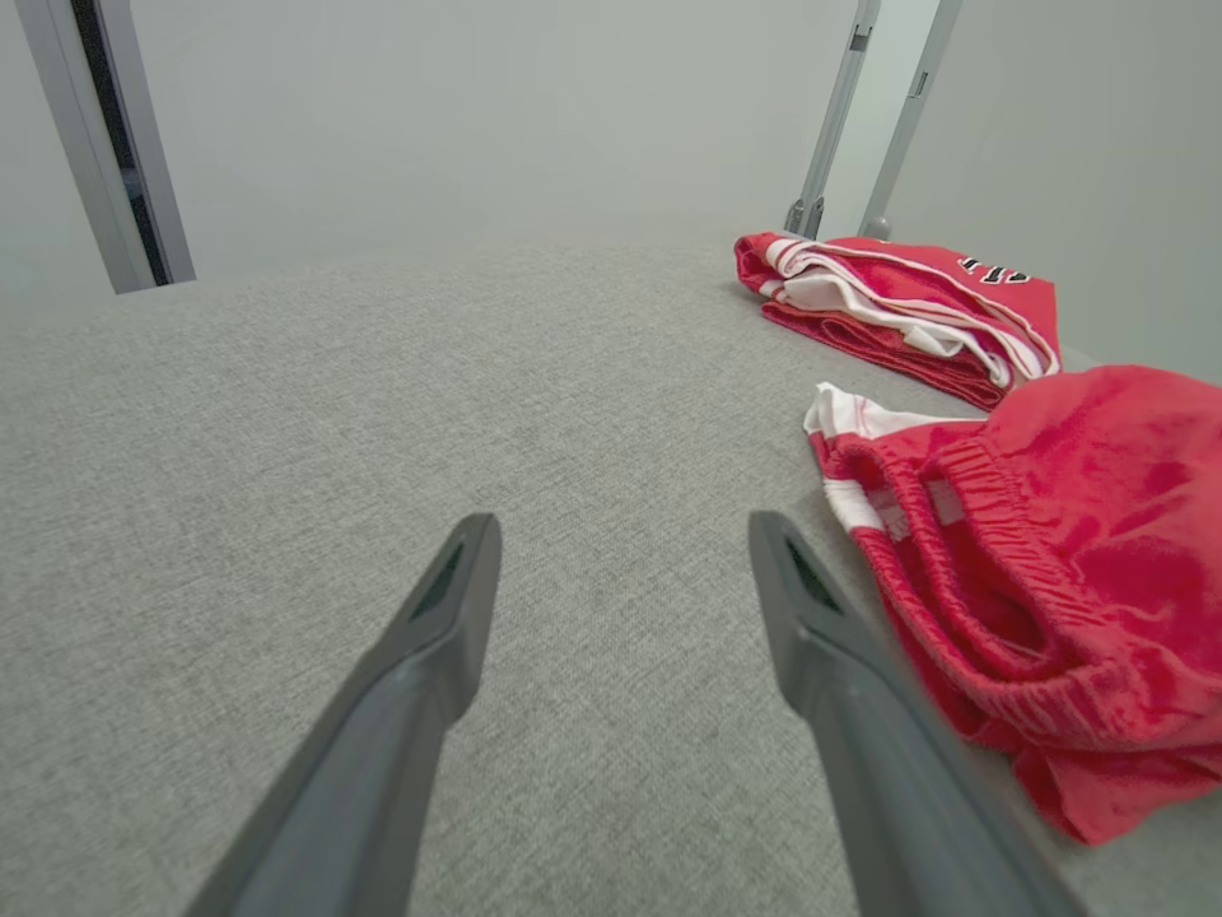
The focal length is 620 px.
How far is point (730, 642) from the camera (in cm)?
16.6
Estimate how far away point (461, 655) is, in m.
0.080
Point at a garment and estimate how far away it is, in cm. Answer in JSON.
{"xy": [1167, 638], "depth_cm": 14.0}
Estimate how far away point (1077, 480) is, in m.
0.186
